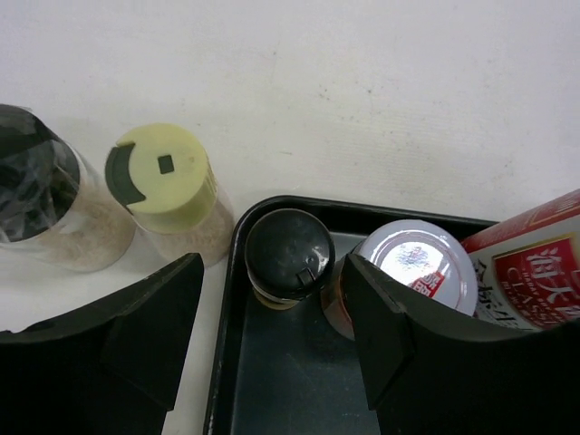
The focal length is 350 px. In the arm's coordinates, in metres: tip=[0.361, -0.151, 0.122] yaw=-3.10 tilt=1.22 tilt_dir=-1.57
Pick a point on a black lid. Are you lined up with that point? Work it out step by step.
Black lid: at (288, 244)
Where the gripper would land if lowered straight down: (271, 264)
Gap right in the picture ~ 0.007 m
Gap up in the picture ~ 0.010 m
Picture right, in the arm's axes = (cos(yaw), sin(yaw)) = (cos(-3.10), sin(-3.10)) = (-0.999, -0.042)
Picture up, in the arm's axes = (-sin(yaw), cos(yaw)) = (0.042, -0.999)
Move = gap right * picture right + gap up * picture up = 0.007 * (-0.999, -0.042) + 0.010 * (0.042, -0.999) = (-0.007, -0.010) m
Goal = tip + move = (0.361, -0.151) + (-0.007, -0.010) = (0.354, -0.161) m
Distance to move = sqrt((-0.007)**2 + (-0.010)**2) = 0.012 m
Lined up (within 0.02 m)? 0.012 < 0.02, so yes
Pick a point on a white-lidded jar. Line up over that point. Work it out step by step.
White-lidded jar: at (159, 177)
Where the gripper would land if lowered straight down: (271, 264)
Gap right in the picture ~ -0.051 m
Gap up in the picture ~ 0.040 m
Picture right, in the arm's axes = (cos(yaw), sin(yaw)) = (cos(-3.10), sin(-3.10)) = (-0.999, -0.042)
Picture up, in the arm's axes = (-sin(yaw), cos(yaw)) = (0.042, -0.999)
Move = gap right * picture right + gap up * picture up = -0.051 * (-0.999, -0.042) + 0.040 * (0.042, -0.999) = (0.053, -0.038) m
Goal = tip + move = (0.361, -0.151) + (0.053, -0.038) = (0.414, -0.189) m
Distance to move = sqrt(0.053**2 + (-0.038)**2) = 0.065 m
Lined up before moving (within 0.02 m)? 0.065 >= 0.02, so no
